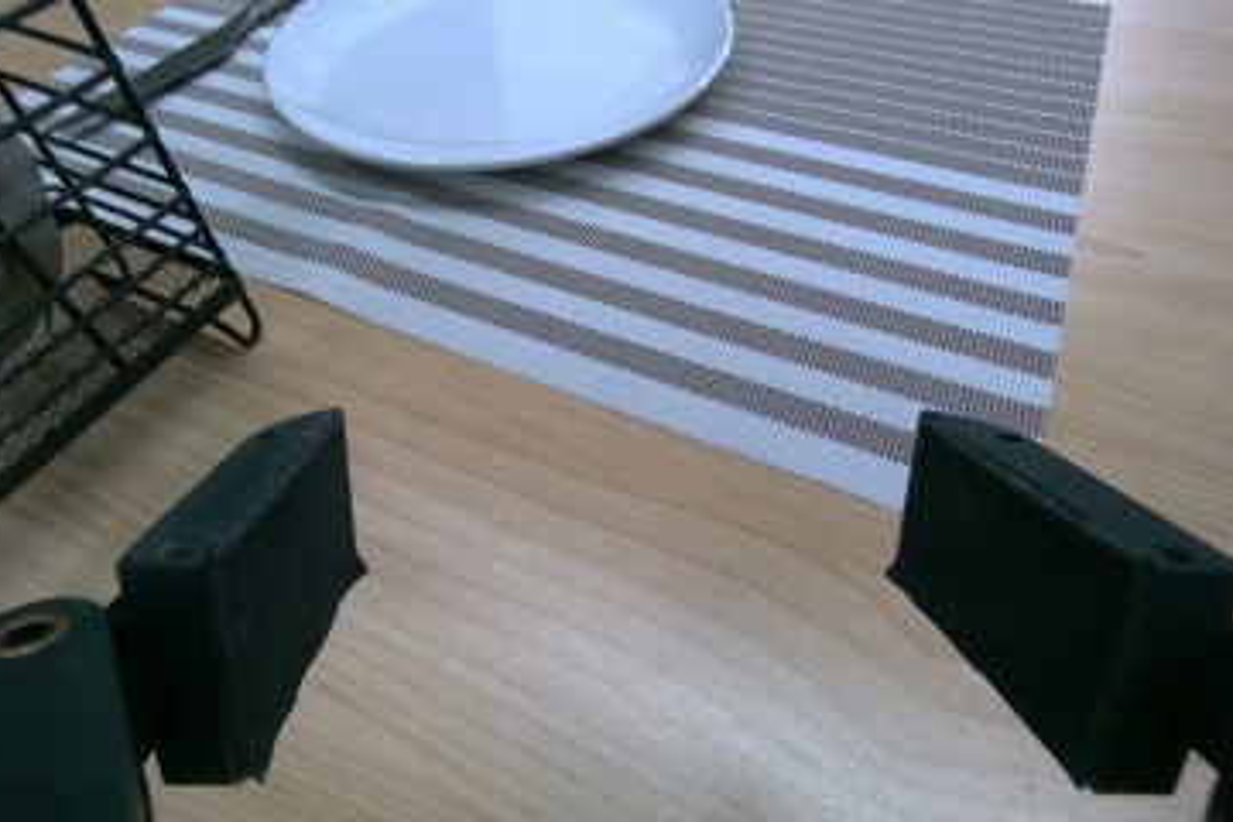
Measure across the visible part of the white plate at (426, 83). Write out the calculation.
Real span ≈ 17.8 cm
Edges: (268, 85), (707, 85)
Span in pixels = 707 − 268 = 439 px
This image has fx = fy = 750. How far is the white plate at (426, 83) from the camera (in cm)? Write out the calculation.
Depth = focal length × real span / span in pixels = 750 × 17.8 / 439 = 30.4 cm
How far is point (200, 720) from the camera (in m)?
0.067
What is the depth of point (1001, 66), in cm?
30.6
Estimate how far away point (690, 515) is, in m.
0.190
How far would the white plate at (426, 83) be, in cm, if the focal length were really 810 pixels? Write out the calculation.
Depth = focal length × real span / span in pixels = 810 × 17.8 / 439 = 32.8 cm
